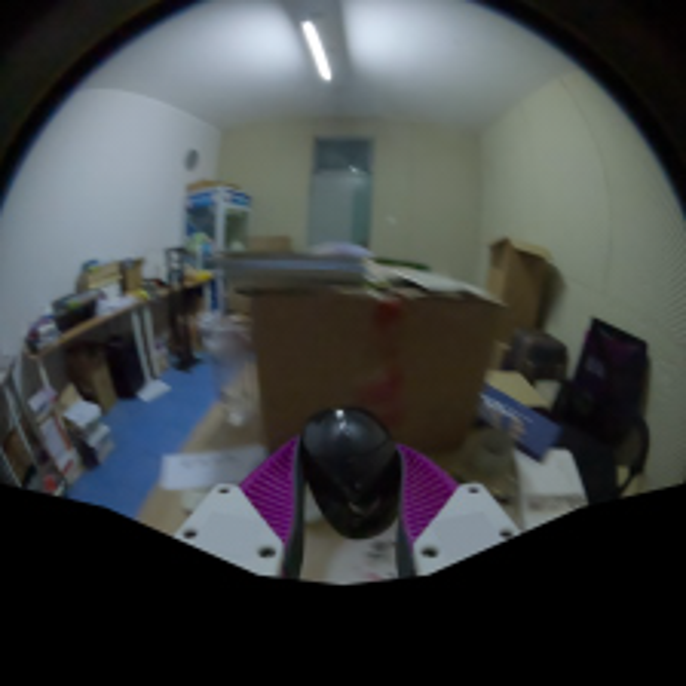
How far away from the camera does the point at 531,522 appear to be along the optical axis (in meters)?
0.279

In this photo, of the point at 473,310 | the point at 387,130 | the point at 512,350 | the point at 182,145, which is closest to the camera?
the point at 473,310

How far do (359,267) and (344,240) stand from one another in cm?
339.9

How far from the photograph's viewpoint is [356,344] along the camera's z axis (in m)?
0.398

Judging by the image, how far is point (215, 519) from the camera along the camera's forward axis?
0.071 metres

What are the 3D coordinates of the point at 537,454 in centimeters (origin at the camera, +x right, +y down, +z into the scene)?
(41.5, 24.0, 41.8)

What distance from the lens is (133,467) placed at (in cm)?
107.4

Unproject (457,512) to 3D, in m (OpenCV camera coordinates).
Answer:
(0.041, 0.062, 0.076)

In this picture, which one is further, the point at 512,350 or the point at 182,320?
the point at 182,320

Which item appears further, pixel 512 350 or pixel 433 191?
pixel 433 191

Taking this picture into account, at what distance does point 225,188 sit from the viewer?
2.784 m

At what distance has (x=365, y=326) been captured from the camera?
1.275 feet

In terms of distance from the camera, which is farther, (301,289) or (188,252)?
(188,252)

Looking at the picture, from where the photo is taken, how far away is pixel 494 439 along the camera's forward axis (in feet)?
1.493

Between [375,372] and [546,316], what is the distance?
213.1 centimetres

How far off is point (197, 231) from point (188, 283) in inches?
39.33

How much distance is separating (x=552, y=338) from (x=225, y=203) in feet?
12.308

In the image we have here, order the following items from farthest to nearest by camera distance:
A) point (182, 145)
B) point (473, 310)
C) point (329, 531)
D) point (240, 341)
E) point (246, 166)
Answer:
point (246, 166) > point (182, 145) > point (240, 341) > point (473, 310) > point (329, 531)

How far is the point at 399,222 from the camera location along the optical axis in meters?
3.410

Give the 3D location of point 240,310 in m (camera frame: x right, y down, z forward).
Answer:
(-1.284, -0.393, 3.161)

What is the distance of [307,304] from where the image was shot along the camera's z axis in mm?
373

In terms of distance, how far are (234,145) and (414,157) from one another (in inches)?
112.37

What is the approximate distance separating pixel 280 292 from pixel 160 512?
1.395ft
